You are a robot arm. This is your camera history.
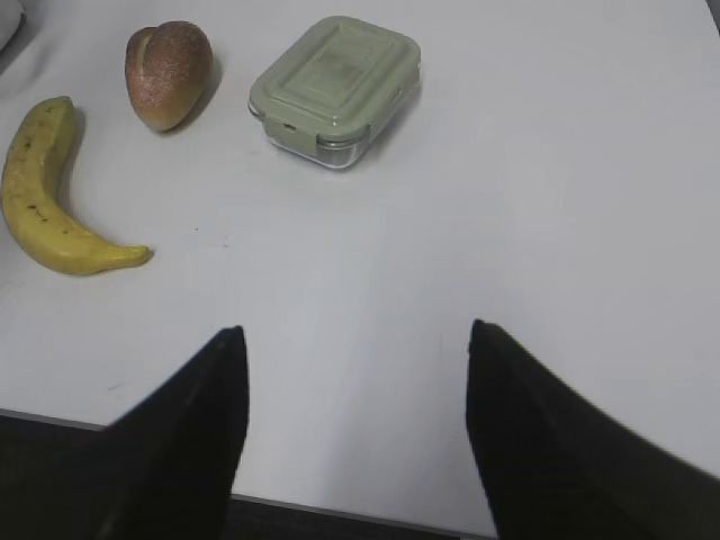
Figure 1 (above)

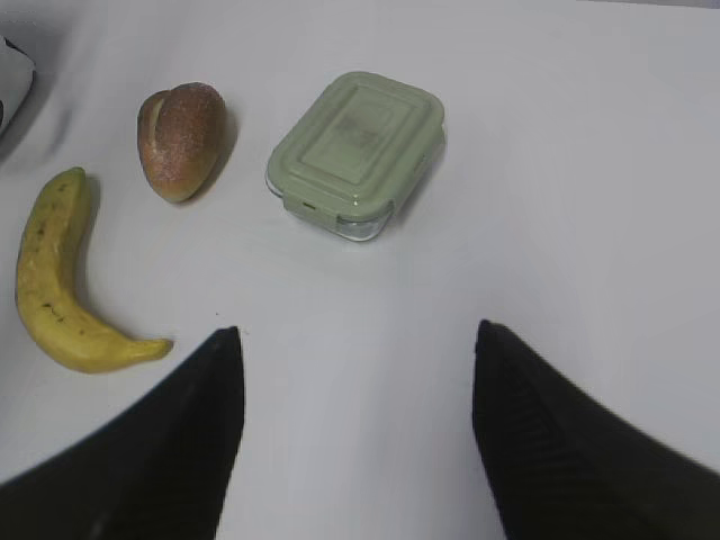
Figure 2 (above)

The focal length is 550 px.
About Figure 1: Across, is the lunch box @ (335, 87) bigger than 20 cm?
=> no
